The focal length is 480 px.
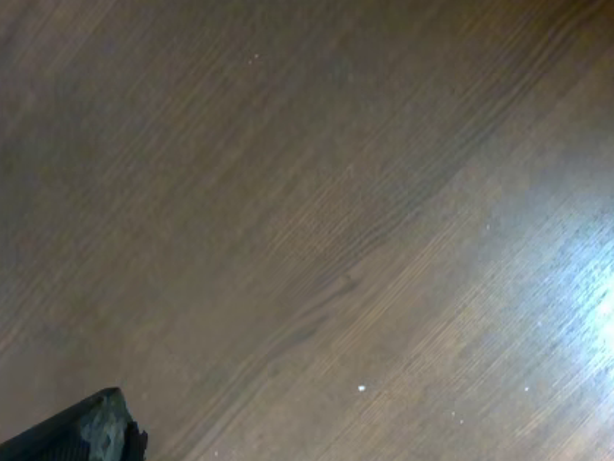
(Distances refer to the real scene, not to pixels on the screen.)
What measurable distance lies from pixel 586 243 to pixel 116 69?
1.253 feet

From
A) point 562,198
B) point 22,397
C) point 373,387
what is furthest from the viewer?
point 22,397

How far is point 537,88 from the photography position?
34.0 cm

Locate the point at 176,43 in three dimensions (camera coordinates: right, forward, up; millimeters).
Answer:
(-95, 365, 139)

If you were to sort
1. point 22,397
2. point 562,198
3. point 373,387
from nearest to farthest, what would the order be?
point 562,198 < point 373,387 < point 22,397

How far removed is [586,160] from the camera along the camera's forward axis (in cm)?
34.1

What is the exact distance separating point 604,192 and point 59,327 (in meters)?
0.440

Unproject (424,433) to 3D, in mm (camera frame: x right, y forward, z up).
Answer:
(96, 373, -165)

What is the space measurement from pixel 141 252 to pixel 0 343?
13.8 cm

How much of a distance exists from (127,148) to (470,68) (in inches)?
10.41

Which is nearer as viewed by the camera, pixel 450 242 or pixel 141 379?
pixel 450 242

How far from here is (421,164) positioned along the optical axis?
0.354 metres

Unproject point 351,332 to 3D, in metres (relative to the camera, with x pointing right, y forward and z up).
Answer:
(0.036, 0.371, -0.081)

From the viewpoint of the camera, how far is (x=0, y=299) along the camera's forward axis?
1.305ft

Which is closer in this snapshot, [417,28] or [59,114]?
[417,28]

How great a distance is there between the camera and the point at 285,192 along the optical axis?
0.367m

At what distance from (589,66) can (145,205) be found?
1.156 ft

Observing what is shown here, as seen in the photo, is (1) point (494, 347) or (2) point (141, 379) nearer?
(1) point (494, 347)

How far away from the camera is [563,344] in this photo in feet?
1.164

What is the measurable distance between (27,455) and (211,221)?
1.012ft

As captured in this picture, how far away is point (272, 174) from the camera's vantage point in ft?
1.203

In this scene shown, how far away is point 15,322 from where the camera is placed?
15.68 inches

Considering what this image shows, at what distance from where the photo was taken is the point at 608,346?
35.1 centimetres
